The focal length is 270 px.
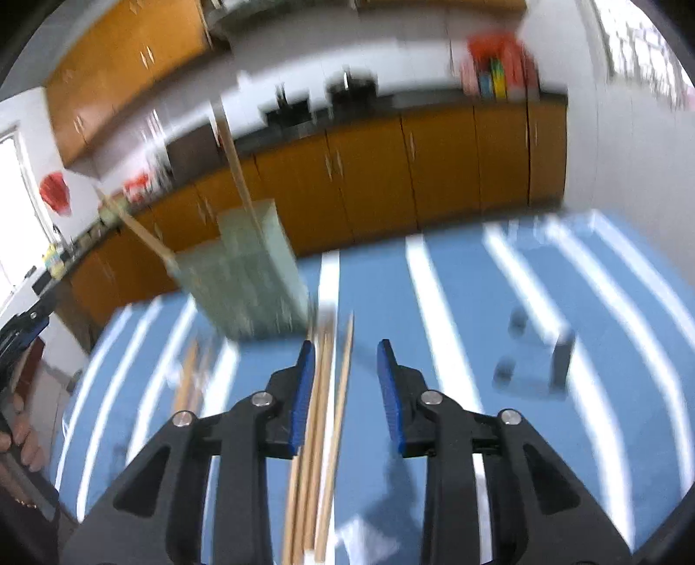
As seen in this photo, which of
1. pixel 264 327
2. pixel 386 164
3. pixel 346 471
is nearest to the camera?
pixel 346 471

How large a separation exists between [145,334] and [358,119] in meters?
1.23

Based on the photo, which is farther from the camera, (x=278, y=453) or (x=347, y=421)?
(x=347, y=421)

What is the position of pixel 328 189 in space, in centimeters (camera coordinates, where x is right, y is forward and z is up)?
(-9.3, 135.3, 49.5)

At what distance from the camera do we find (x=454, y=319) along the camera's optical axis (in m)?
0.28

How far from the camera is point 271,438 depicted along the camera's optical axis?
0.07 m

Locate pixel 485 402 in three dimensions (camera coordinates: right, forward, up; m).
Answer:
(0.125, 0.199, -0.107)

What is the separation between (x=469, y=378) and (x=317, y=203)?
1.31 metres

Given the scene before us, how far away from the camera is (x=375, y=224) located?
1.51 meters

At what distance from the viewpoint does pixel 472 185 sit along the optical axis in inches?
53.47

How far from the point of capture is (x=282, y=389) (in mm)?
86

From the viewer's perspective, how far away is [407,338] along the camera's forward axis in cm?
28.0

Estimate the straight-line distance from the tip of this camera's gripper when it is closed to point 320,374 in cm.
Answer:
15.5

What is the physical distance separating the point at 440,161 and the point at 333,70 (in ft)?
3.15

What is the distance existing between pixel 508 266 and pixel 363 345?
0.23m

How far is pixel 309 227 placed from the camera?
1.49 meters

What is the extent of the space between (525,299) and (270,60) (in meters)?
1.95

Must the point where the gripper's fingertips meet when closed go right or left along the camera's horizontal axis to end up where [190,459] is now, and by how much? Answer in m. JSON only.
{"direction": "left", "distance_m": 0.044}

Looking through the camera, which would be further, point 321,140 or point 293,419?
point 321,140

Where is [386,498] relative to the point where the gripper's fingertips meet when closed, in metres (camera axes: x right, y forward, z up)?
(0.031, 0.030, -0.134)

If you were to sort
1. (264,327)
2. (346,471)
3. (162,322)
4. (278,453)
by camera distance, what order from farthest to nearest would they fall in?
(162,322) > (264,327) > (346,471) > (278,453)

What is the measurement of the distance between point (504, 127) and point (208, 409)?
1700 mm

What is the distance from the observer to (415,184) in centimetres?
135.5

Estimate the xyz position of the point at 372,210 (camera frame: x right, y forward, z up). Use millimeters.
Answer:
(146, 1448, 405)

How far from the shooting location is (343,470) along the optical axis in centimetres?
18.7

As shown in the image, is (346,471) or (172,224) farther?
(172,224)

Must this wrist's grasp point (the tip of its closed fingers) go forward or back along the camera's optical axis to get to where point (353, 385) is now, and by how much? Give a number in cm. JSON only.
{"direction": "forward", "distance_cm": 12.3}
